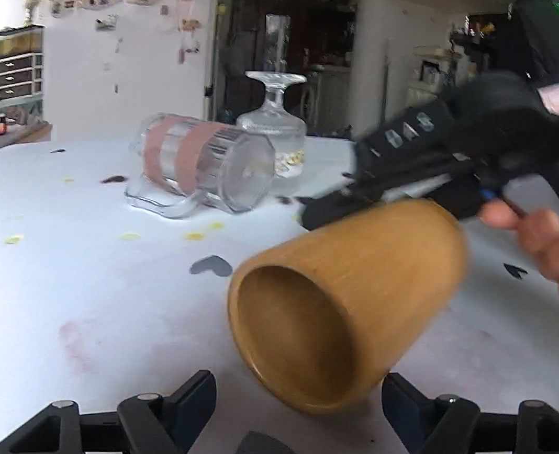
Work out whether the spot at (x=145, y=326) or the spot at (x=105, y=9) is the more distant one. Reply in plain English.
That would be the spot at (x=105, y=9).
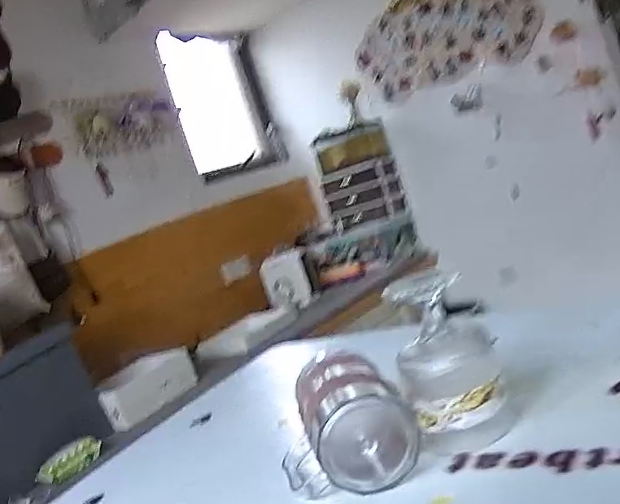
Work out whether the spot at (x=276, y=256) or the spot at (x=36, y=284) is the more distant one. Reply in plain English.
That would be the spot at (x=276, y=256).
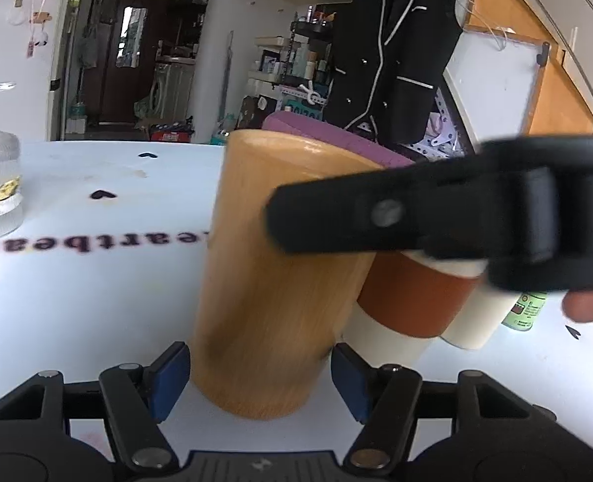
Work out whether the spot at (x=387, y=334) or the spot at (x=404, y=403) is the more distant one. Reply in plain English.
That would be the spot at (x=387, y=334).
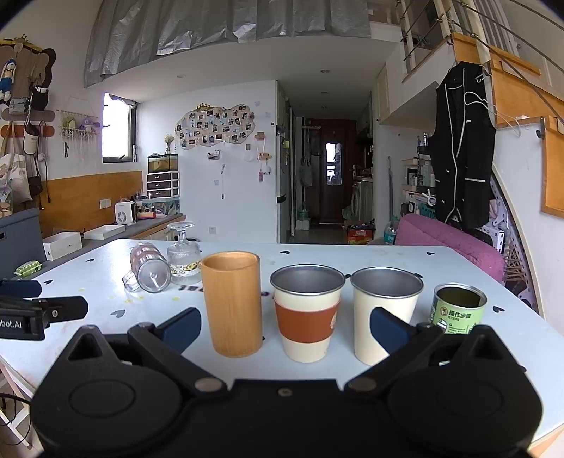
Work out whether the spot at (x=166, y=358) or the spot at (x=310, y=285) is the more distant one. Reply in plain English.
That would be the spot at (x=310, y=285).
